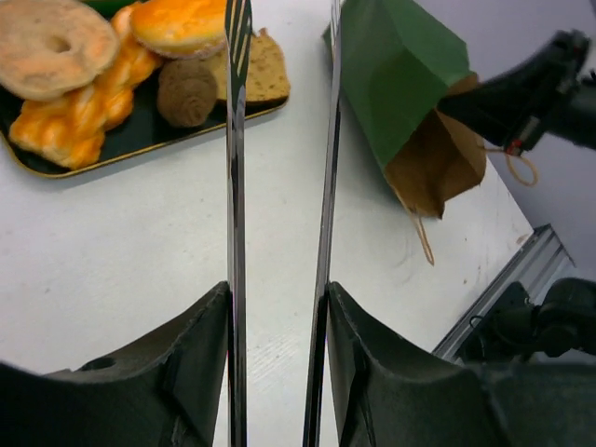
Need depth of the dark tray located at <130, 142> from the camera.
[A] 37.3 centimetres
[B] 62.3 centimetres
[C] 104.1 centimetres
A
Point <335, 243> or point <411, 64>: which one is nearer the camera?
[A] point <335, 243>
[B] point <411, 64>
B
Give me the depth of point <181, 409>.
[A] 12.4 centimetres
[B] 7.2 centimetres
B
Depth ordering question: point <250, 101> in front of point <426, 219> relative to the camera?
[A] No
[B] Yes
B
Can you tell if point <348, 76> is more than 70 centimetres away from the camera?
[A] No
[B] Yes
A
